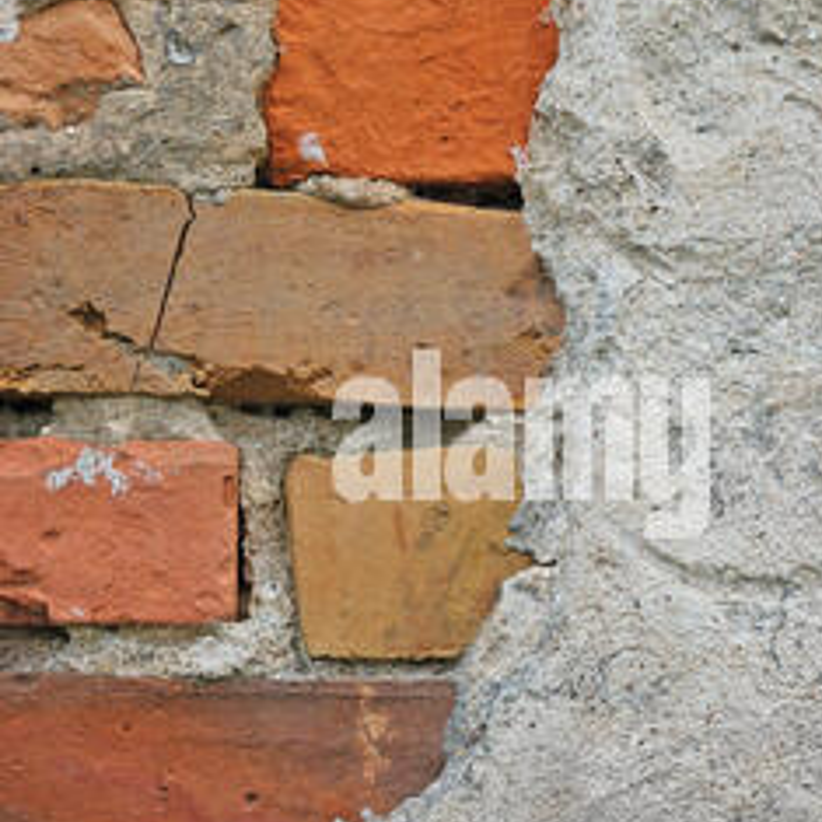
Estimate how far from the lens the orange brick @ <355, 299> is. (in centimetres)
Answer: 76.6
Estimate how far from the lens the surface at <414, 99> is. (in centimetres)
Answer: 76.5
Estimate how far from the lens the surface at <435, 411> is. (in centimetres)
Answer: 76.9
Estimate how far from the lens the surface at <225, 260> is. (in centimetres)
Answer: 76.6
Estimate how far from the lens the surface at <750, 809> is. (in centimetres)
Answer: 75.5
